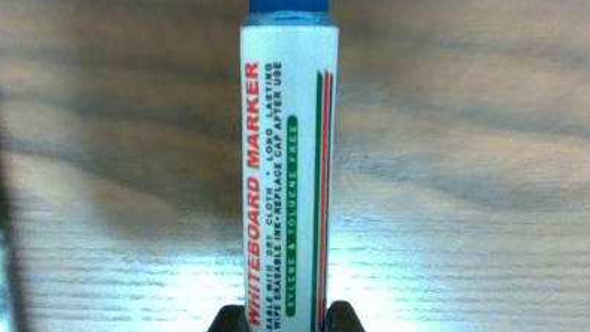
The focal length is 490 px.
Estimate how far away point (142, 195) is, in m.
0.12
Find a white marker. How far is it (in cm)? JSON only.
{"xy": [289, 32], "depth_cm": 7.1}
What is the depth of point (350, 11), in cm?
10.6
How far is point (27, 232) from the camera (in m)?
0.12
